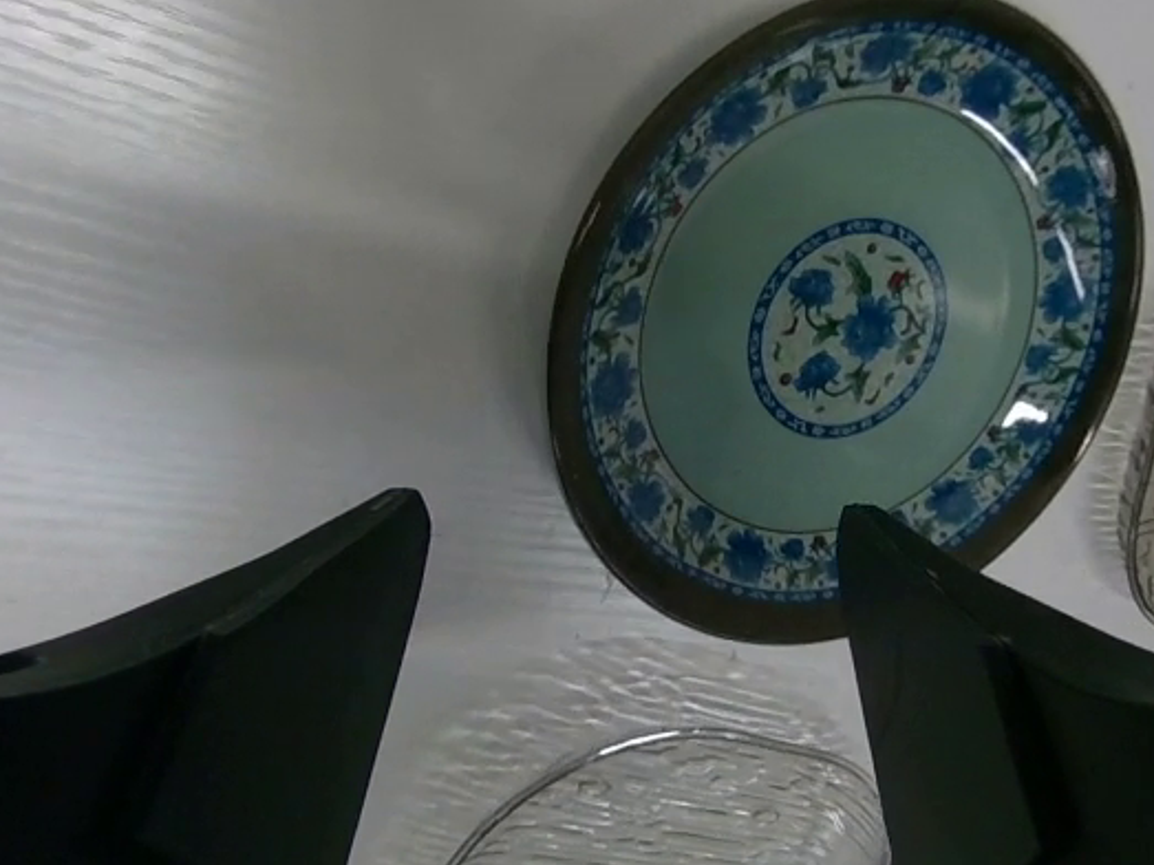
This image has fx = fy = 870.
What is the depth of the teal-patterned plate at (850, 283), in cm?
18.8
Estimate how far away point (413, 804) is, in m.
0.21
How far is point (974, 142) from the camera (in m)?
0.19
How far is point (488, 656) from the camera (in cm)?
20.6
